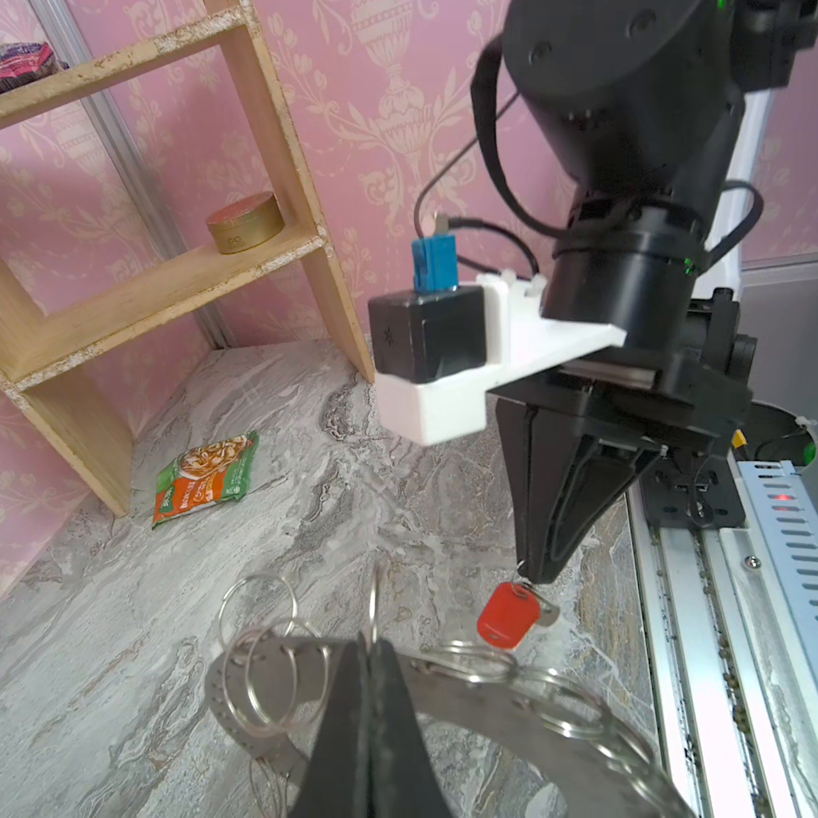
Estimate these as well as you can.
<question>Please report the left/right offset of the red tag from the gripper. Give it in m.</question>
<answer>right by 0.071</answer>
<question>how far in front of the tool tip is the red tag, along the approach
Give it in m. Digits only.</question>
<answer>0.094</answer>
